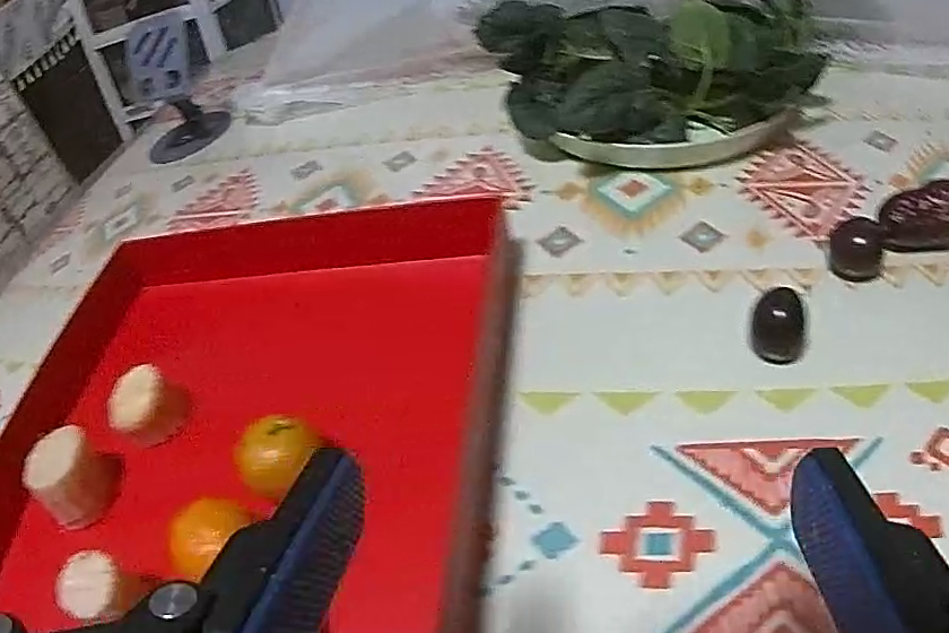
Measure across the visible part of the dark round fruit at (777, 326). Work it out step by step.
Physical size ≈ 3.0 cm
Edge pixels: (777, 287), (777, 363)
Apparent size = 363 − 287 = 76 px
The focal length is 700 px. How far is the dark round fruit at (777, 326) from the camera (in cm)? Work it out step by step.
Depth = focal length × physical size / apparent size = 700 × 3.0 / 76 = 27.6 cm
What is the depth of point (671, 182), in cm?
37.4
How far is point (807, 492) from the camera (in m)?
0.10
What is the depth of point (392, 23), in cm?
51.3
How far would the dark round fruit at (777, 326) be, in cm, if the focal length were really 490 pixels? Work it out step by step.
Depth = focal length × physical size / apparent size = 490 × 3.0 / 76 = 19.3 cm
